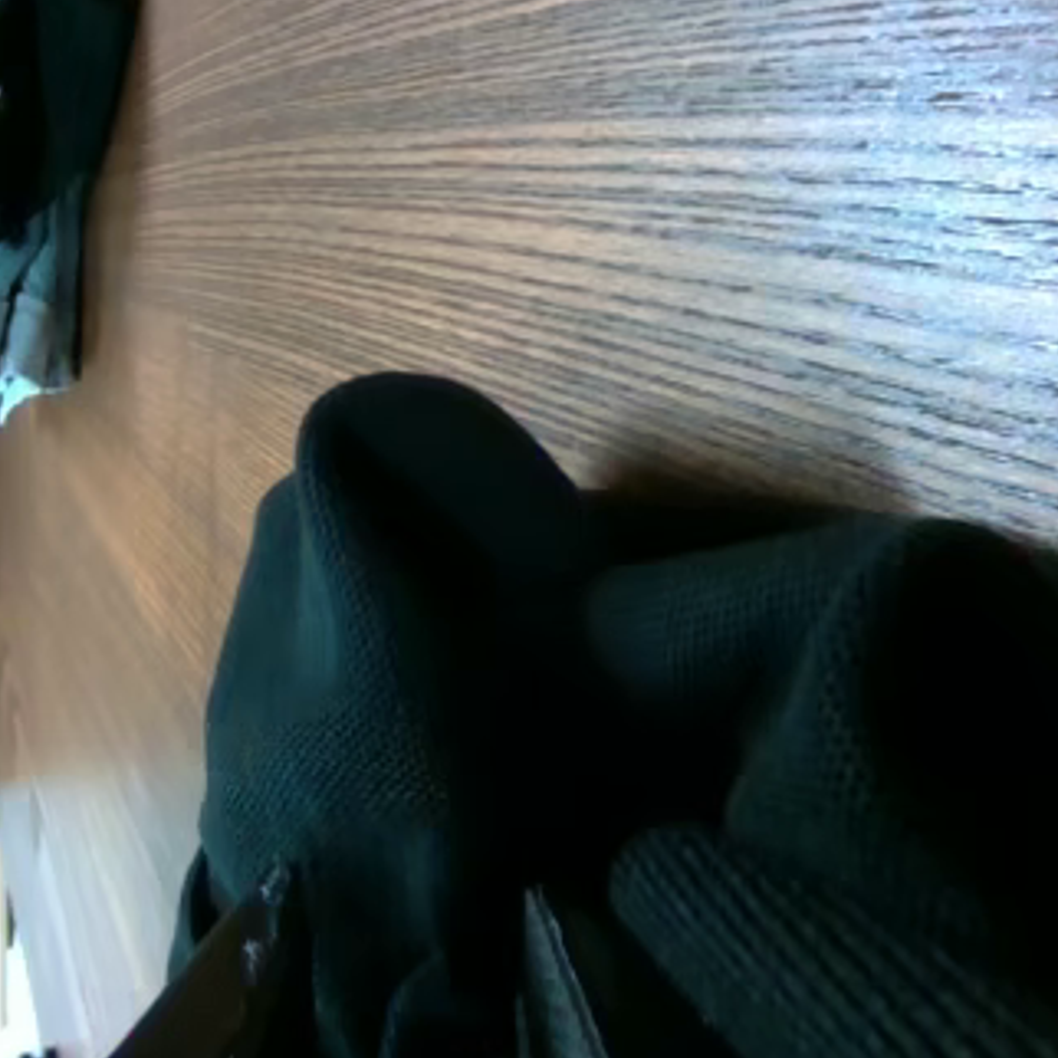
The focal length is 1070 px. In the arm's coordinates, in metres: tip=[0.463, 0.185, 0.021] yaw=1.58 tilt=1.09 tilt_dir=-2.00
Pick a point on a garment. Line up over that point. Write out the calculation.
Garment: at (1030, 836)
Where the gripper would land: (456, 909)
Offset right in the picture ≈ 0.037 m
Offset up in the picture ≈ 0.014 m
Picture right, in the arm's axes = (cos(yaw), sin(yaw)) = (cos(1.58), sin(1.58)) = (-0.009, 1.000)
Picture up, in the arm's axes = (-sin(yaw), cos(yaw)) = (-1.000, -0.009)
Move = offset right × picture right + offset up × picture up = 0.037 × (-0.009, 1.000) + 0.014 × (-1.000, -0.009) = (-0.014, 0.037) m
New position = tip + move = (0.463, 0.185) + (-0.014, 0.037) = (0.449, 0.222) m
Distance to move = √((-0.014)² + 0.037²) = 0.040 m
Already lined up (within 0.02 m)? 0.040 ≥ 0.02, so no
